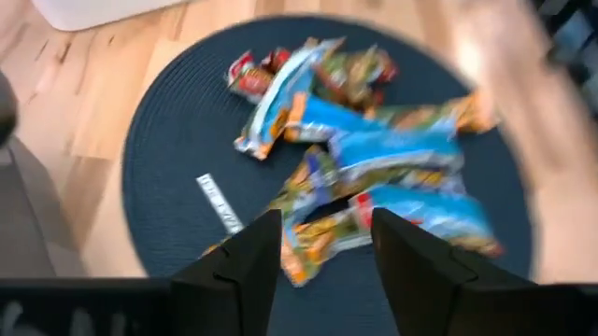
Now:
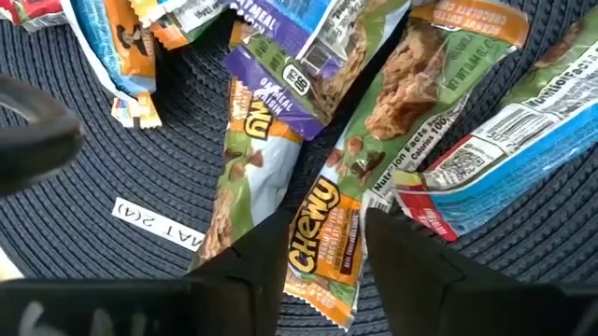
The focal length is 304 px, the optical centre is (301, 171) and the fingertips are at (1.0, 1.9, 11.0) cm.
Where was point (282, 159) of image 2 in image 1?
[309, 205]
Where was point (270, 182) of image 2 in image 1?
[300, 211]
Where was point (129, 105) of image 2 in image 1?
[249, 143]
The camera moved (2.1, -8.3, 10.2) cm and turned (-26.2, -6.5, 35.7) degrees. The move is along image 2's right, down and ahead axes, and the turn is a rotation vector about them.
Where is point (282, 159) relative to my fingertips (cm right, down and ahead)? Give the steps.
Match in image 1: (309, 205)
Lens distortion: small
Corrected for the turn = (309, 205) rotated by (26.2, 6.5, -35.7) degrees = (319, 47)
Shift in y = 47 − 159 = -112 px
Pixels from centre = 47 − 171 = -124 px
Depth = (focal length × move down − pixels from centre × move ahead) / shift = (304 × (-8.3) − (-124) × 10.2) / (-112) = (-2523.2 − (-1264.8)) / (-112) = -1258.4 / (-112) = 11.2 cm
Right of the camera = (x − centre x) × depth / focal length = (282 − 301) × 11.2 / 304 = -0.7 cm
Down from the camera = (y − centre y) × depth / focal length = (159 − 171) × 11.2 / 304 = -0.4 cm
Offset = (right, down, depth) − fingertips = (-0.7, -0.4, 11.2) − (1.0, 1.9, 11.0) = (-1.7, -2.3, 0.2) cm
Would closing now pinch that exact spot? no
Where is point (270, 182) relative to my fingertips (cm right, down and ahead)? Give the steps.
Match in image 1: (300, 211)
Lens distortion: small
Corrected for the turn = (300, 211) rotated by (26.2, 6.5, -35.7) degrees = (314, 59)
Shift in y = 59 − 182 = -123 px
Pixels from centre = 59 − 171 = -112 px
Depth = (focal length × move down − pixels from centre × move ahead) / shift = (304 × (-8.3) − (-112) × 10.2) / (-123) = (-2523.2 − (-1142.4)) / (-123) = -1380.8 / (-123) = 11.2 cm
Right of the camera = (x − centre x) × depth / focal length = (270 − 301) × 11.2 / 304 = -1.1 cm
Down from the camera = (y − centre y) × depth / focal length = (182 − 171) × 11.2 / 304 = 0.4 cm
Offset = (right, down, depth) − fingertips = (-1.1, 0.4, 11.2) − (1.0, 1.9, 11.0) = (-2.1, -1.5, 0.2) cm
Would closing now pinch that exact spot? maybe
